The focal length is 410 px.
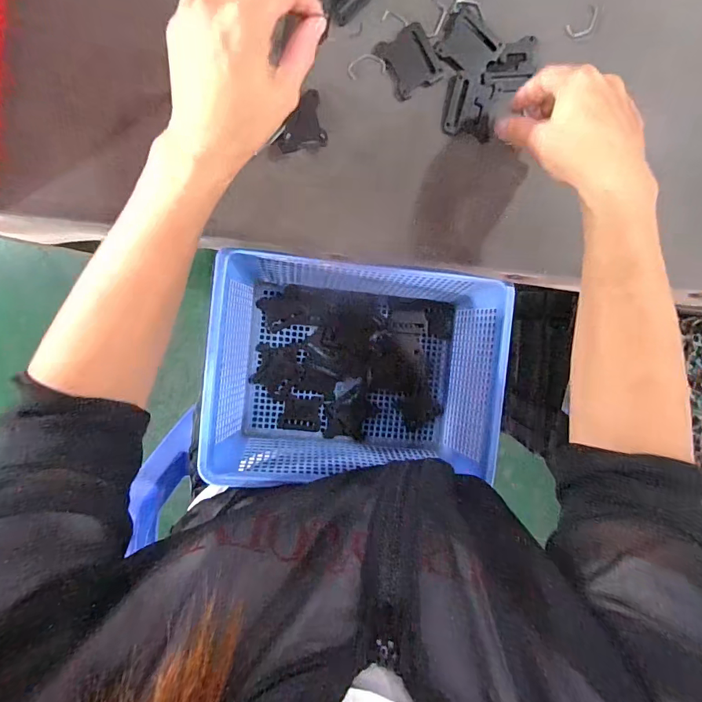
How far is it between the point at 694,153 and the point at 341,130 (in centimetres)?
50.6

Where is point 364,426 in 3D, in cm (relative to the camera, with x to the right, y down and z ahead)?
(1.7, 9.5, 52.4)

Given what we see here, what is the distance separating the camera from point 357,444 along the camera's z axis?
0.515m

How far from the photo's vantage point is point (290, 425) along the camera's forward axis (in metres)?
0.515

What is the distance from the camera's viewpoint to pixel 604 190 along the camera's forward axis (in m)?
0.272

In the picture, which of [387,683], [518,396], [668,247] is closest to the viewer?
[387,683]

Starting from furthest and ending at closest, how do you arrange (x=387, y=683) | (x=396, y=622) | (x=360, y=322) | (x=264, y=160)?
(x=360, y=322)
(x=264, y=160)
(x=396, y=622)
(x=387, y=683)

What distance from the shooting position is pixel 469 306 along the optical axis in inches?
19.69

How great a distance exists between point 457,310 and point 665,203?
0.373m

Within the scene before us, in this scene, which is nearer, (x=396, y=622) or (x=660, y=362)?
(x=396, y=622)

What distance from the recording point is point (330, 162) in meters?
0.370

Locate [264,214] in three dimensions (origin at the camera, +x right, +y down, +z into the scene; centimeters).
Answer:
(-7.7, -12.1, 36.9)

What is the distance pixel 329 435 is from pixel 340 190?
0.290 meters

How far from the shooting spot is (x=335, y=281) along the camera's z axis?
502 mm

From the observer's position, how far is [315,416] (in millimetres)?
516

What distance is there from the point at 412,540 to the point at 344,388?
268 millimetres

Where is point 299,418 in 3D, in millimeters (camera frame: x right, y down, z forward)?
(-64, 84, 515)

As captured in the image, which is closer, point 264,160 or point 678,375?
point 678,375

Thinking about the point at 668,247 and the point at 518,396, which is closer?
the point at 668,247

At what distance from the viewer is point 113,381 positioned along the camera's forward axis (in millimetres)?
286

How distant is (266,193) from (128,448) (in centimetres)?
23.5

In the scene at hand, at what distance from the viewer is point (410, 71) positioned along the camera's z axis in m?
0.365

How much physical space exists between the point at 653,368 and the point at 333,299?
12.95 inches
